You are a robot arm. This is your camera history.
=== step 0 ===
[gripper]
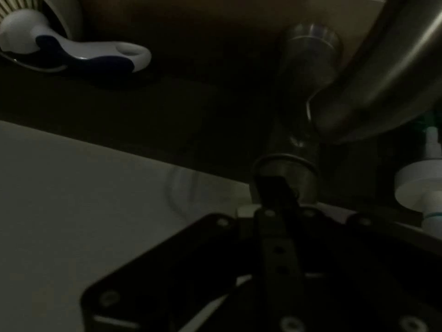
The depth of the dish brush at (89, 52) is 32 cm.
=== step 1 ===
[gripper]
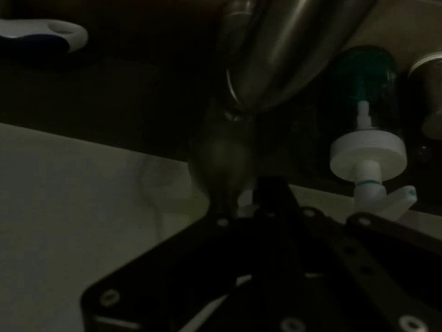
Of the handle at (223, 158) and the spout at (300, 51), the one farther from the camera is the handle.
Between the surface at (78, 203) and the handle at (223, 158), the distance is 18 cm.
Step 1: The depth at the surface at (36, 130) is 35 cm.
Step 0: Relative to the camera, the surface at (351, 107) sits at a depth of 13 cm.
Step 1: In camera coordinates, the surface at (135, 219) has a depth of 33 cm.
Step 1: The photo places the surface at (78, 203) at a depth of 33 cm.
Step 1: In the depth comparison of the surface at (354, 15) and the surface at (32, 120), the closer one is the surface at (354, 15).
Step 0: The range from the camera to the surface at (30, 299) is 30 cm.
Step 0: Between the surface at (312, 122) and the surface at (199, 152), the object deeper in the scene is the surface at (199, 152).
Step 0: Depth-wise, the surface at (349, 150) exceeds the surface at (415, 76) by 26 cm.
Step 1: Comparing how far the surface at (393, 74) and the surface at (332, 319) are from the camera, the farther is the surface at (393, 74).
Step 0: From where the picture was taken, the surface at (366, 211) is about 35 cm away.
